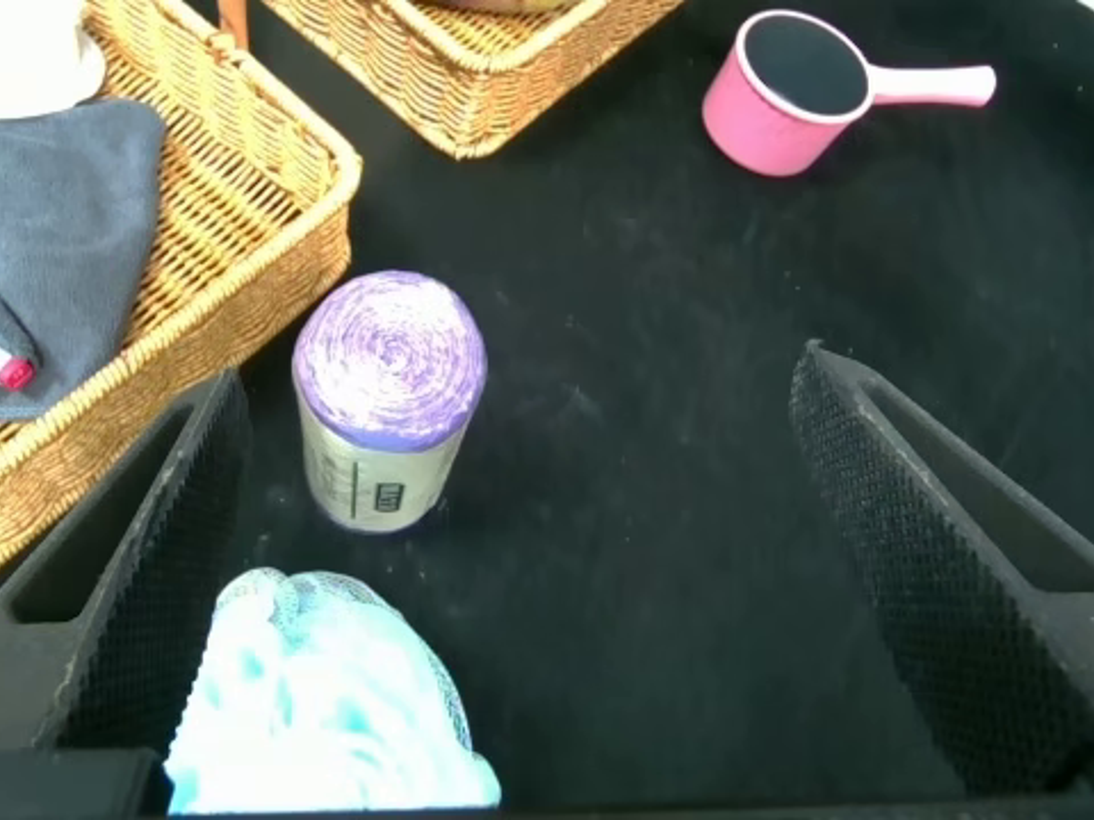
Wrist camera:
Q1. Before the grasp: does the roll at 390,365 fit within a 100 mm grip aperture?
Options: Yes | No
A1. Yes

Q2. Estimate the real-world distance between the smooth pink saucepan at 796,87 and the roll at 390,365.
Options: 215 mm | 76 mm | 361 mm | 128 mm
A2. 361 mm

